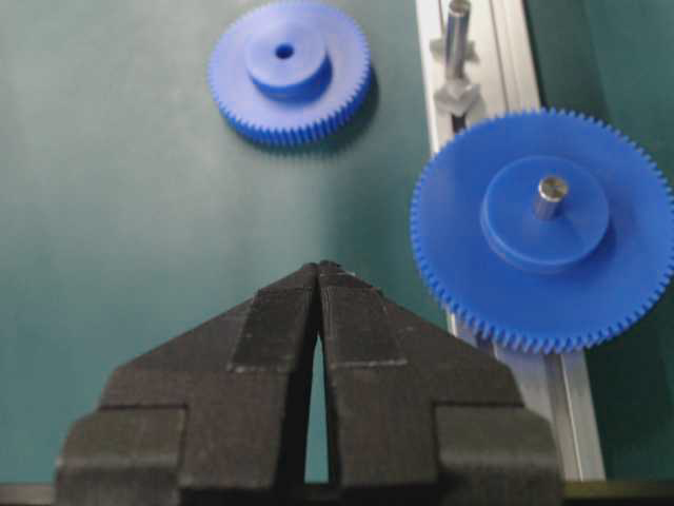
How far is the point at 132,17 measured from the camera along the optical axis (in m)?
0.45

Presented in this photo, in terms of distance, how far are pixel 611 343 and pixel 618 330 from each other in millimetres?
54

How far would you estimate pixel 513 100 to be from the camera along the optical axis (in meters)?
0.37

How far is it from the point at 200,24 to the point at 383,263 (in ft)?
0.67

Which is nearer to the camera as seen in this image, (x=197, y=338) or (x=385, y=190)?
(x=197, y=338)

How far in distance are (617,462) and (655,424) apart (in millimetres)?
26

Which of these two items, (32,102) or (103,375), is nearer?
(103,375)

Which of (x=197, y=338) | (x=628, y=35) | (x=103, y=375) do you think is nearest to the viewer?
(x=197, y=338)

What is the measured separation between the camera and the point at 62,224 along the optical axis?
1.295ft

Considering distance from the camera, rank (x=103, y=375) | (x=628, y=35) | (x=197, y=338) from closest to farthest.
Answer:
(x=197, y=338) < (x=103, y=375) < (x=628, y=35)

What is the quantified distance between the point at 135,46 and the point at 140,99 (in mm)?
42

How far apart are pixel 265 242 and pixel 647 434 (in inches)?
8.32

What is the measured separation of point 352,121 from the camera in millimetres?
397

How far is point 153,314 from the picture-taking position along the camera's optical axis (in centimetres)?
36.7

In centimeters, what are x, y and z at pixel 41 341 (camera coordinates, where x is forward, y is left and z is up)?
(36.9, 15.7, -4.2)

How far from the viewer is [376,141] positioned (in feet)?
1.28

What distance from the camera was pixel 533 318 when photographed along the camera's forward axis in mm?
291

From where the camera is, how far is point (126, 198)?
0.40 meters

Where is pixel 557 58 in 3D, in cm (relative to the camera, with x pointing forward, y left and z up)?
(39.7, -13.1, 11.9)

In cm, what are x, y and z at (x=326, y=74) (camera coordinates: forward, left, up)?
(39.3, 0.3, 10.8)

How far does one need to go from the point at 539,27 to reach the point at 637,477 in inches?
10.08

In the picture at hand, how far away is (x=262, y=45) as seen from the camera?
0.40 m

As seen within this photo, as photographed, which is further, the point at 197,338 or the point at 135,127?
the point at 135,127
